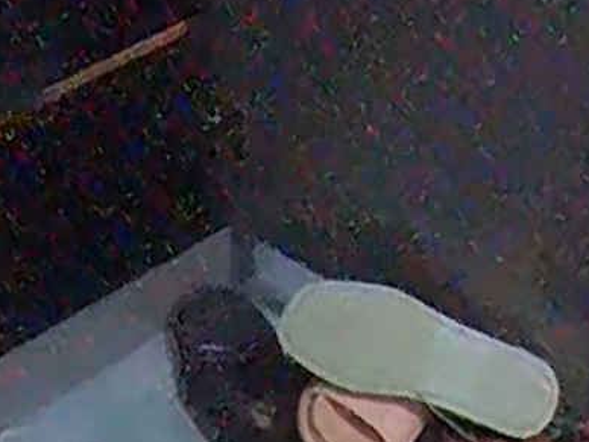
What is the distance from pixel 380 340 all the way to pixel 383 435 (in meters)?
0.08

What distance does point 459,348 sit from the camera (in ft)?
2.61

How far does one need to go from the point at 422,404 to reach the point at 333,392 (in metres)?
0.07

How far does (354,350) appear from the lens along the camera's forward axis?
80.1 cm

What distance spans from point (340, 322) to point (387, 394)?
0.07m

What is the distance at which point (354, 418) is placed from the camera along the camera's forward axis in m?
0.80

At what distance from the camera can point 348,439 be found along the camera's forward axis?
0.80 m

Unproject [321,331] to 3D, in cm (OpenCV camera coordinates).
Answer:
(2.2, 9.2, 79.9)

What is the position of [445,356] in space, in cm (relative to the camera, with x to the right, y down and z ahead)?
(12.4, 11.1, 79.7)

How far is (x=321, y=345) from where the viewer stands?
0.80 m

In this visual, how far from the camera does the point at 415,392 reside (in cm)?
80.1

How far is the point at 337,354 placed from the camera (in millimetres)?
801

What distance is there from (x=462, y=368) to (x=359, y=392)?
0.09 metres

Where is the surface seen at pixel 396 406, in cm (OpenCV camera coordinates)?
(8.5, 15.3, 80.2)

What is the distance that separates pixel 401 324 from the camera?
0.80m

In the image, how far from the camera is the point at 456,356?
2.608 feet
